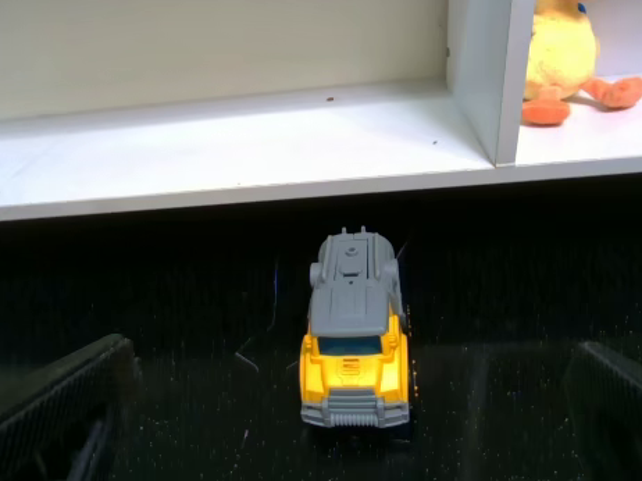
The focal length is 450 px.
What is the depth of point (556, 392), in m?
0.252
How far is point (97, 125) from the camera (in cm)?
43.6
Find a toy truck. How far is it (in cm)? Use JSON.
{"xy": [353, 353], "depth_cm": 22.6}
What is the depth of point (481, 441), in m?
0.234
